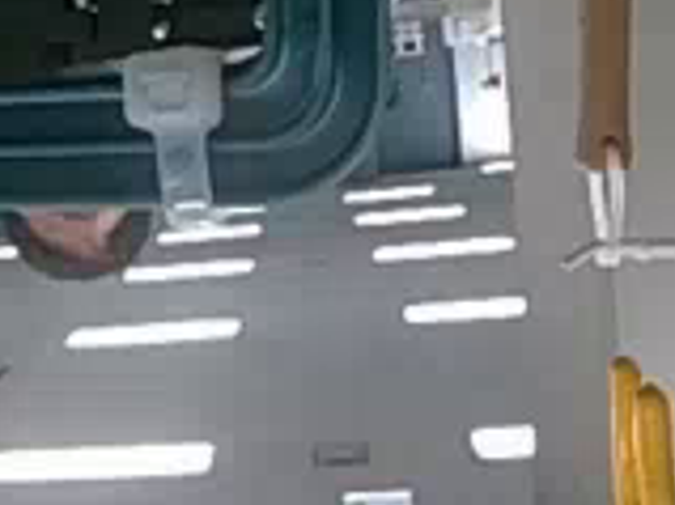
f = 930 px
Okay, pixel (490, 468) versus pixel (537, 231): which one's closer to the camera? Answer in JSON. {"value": "pixel (537, 231)"}
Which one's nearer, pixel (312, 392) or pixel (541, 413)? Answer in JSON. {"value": "pixel (541, 413)"}
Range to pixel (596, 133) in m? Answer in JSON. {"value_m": 0.37}
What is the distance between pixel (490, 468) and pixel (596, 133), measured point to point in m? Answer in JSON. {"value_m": 3.08}
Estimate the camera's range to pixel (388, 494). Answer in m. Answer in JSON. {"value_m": 3.20}
